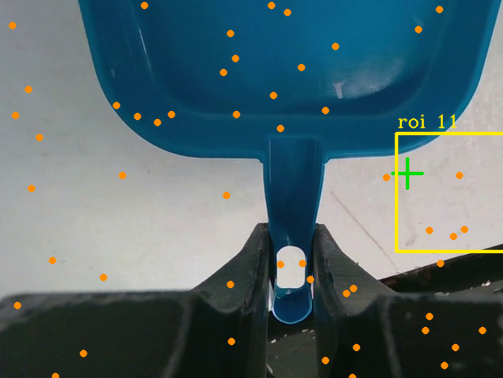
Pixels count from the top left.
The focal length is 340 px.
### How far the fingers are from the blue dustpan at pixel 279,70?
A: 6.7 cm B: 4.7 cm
A

